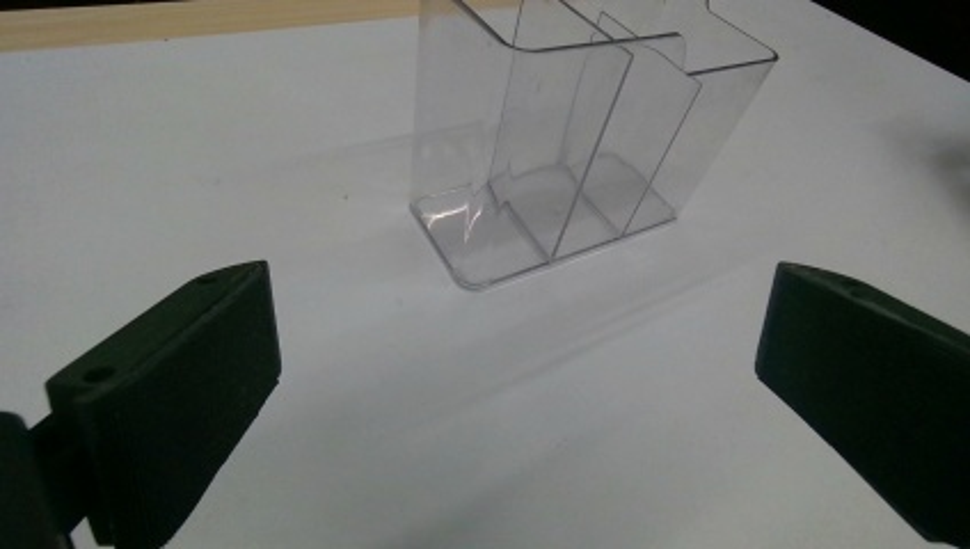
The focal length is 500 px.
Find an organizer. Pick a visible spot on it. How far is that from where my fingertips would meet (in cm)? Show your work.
Where the fingertips would meet: at (529, 283), depth ~ 11.2 cm
Organizer: at (584, 97), depth ~ 14.9 cm
Ahead = object depth - fingertip depth = 14.9 - 11.2 = 3.7 cm
Right of the fingertips ~ 2.0 cm
Down from the fingertips ~ -5.5 cm
Total distance = sqrt(ahead**2 + right**2 + down**2) = sqrt(3.7**2 + 2.0**2 + (-5.5)**2) = 6.9 cm
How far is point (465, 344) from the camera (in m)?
0.186
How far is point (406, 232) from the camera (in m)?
0.218
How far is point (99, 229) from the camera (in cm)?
19.4
